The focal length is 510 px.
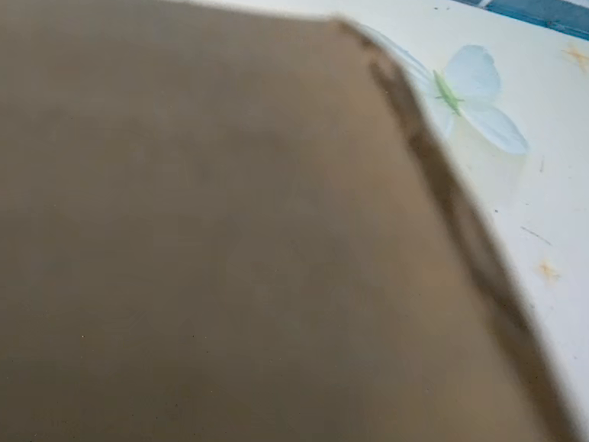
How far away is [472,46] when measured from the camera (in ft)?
1.227

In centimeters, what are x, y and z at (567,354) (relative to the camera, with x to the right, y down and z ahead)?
(11.9, 5.5, 28.0)

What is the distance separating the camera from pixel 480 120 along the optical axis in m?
0.339

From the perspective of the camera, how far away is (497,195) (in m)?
0.313

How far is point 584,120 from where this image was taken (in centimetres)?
38.8

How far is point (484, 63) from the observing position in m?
0.370

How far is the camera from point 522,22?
419mm

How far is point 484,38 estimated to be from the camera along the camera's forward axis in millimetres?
386

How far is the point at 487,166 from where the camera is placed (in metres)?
0.322

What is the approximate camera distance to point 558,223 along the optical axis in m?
0.324
